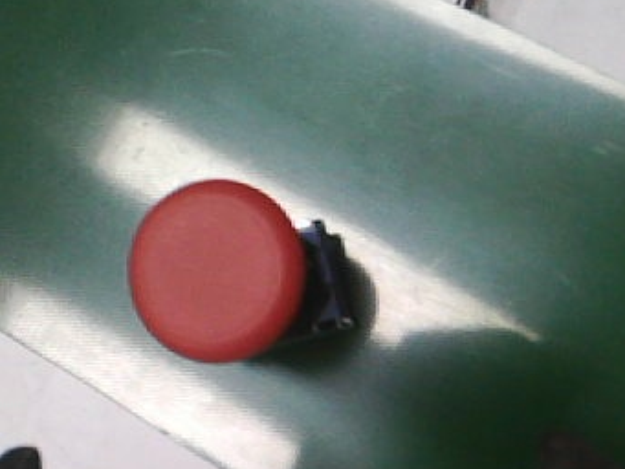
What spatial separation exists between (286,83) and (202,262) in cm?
10.0

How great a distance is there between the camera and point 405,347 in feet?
0.810

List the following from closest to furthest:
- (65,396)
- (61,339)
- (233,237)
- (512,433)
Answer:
1. (233,237)
2. (512,433)
3. (61,339)
4. (65,396)

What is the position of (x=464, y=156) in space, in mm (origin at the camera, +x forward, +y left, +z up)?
(251, -42, 21)

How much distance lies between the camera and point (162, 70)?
27.0cm

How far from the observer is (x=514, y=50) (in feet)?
0.827

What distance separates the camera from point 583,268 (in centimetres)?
24.2

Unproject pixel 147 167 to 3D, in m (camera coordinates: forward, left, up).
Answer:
(0.267, 0.049, 0.020)

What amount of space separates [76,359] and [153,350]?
0.024 meters

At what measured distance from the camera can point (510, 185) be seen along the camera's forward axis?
248 millimetres

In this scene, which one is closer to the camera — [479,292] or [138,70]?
[479,292]

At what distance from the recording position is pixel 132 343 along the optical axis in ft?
0.854

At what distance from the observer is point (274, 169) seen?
0.260 metres

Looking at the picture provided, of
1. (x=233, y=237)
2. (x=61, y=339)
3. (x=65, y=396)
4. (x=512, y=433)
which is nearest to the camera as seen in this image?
(x=233, y=237)

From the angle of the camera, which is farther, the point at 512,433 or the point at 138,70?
the point at 138,70

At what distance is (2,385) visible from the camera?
0.340m

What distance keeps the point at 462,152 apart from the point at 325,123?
0.130ft

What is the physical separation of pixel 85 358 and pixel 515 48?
0.494ft

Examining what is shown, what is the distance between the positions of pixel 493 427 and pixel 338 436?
4.2cm

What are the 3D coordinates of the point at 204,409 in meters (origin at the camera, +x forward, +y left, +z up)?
(0.254, 0.031, -0.050)

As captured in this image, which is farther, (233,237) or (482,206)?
(482,206)

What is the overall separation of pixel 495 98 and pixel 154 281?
119 mm

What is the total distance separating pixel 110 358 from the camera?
26.1cm
